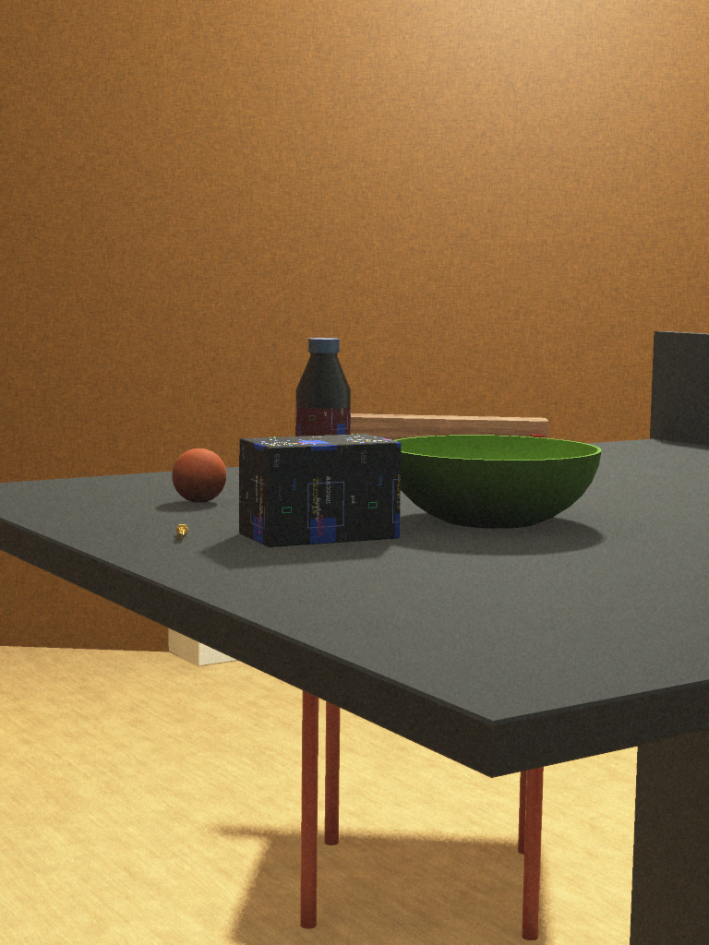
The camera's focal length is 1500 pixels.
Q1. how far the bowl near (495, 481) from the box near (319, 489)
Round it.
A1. Roughly 15 cm in a straight line.

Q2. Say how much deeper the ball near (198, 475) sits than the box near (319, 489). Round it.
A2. About 19 cm further away.

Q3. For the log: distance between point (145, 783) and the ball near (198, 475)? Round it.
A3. About 201 cm apart.

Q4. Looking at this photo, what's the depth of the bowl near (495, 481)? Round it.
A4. Its depth is about 126 cm.

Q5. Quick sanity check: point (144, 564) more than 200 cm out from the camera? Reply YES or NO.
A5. NO

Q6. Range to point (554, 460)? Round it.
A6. Estimated at 127 cm.

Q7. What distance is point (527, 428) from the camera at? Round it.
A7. About 281 cm from the camera.

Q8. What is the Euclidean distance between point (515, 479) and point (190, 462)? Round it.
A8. Around 33 cm.

